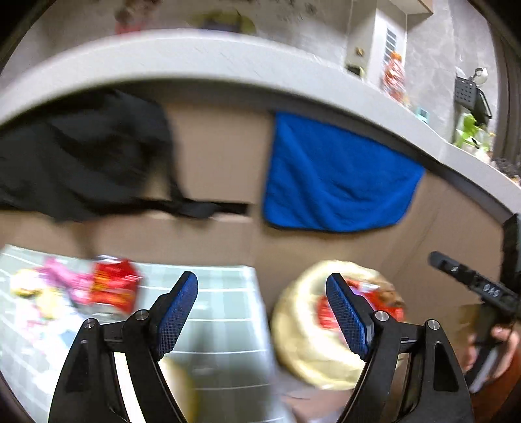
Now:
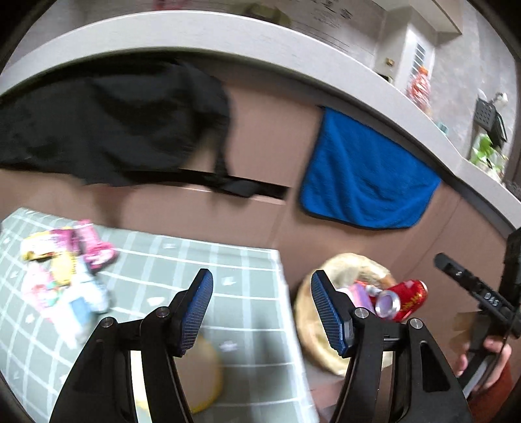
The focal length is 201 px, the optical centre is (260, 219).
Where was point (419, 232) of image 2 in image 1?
[406, 226]
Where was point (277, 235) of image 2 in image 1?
[249, 252]
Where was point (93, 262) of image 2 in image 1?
[78, 294]
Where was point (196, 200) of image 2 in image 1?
[160, 227]
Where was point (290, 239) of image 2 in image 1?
[263, 254]
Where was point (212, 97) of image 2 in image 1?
[153, 124]
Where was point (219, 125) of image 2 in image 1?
[163, 152]
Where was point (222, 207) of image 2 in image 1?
[187, 231]
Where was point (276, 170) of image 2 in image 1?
[234, 187]
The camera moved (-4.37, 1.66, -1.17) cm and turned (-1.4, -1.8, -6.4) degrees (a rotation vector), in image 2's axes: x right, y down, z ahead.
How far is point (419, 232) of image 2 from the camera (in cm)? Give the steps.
In image 1: (406, 226)
Lens distortion: too large to triangulate
Depth ≈ 41.2 cm
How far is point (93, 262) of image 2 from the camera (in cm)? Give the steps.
In image 1: (78, 294)
Lens distortion: too large to triangulate
Depth ≈ 19.9 cm
